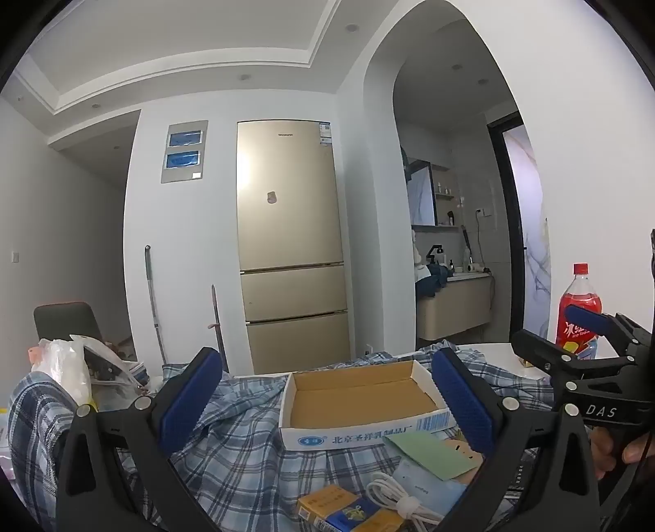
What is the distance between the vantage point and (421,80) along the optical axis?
1399mm

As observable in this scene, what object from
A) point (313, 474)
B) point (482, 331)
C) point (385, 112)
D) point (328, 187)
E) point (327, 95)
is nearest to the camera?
point (313, 474)

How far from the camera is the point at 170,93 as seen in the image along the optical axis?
53.28 inches

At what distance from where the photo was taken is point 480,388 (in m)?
0.075

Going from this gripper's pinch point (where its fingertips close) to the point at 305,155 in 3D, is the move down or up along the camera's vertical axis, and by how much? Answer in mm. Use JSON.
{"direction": "up", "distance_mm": 675}

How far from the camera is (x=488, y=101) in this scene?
145.7cm

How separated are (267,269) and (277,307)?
18.8 centimetres

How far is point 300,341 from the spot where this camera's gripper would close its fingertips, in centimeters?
115.9

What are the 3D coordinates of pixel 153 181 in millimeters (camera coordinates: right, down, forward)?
(-1267, -687, 1413)

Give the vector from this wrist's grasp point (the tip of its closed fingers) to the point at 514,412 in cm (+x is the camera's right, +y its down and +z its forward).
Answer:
(6.2, 1.0, -7.4)

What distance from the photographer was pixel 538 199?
1.374m

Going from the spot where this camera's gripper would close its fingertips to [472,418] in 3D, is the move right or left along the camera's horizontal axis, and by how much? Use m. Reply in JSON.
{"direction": "right", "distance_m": 0.052}

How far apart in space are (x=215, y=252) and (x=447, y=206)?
2.014 m

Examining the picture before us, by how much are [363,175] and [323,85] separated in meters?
0.982

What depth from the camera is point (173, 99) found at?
4.564 ft

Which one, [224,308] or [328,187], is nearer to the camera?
[328,187]

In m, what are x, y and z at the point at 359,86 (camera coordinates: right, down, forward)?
(0.223, -1.333, 1.394)

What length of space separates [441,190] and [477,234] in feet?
1.727

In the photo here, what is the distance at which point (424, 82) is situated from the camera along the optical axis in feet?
4.613

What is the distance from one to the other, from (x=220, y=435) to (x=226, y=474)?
0.087 m

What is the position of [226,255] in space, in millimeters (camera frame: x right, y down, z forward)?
(-678, -137, 1595)

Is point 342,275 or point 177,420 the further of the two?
point 342,275

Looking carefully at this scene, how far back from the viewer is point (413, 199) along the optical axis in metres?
2.199

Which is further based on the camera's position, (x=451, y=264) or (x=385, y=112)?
(x=451, y=264)

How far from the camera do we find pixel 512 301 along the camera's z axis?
170.0 centimetres

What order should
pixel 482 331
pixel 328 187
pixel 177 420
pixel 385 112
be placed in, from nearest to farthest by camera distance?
pixel 177 420 < pixel 328 187 < pixel 385 112 < pixel 482 331

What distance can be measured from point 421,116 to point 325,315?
2.048m
